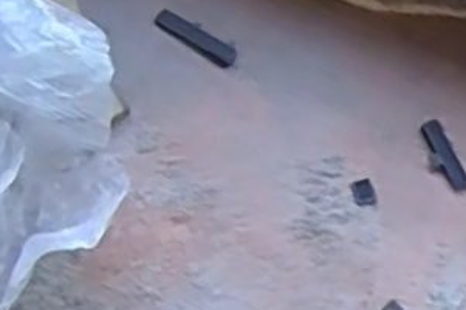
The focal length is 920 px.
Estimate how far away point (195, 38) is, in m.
0.434
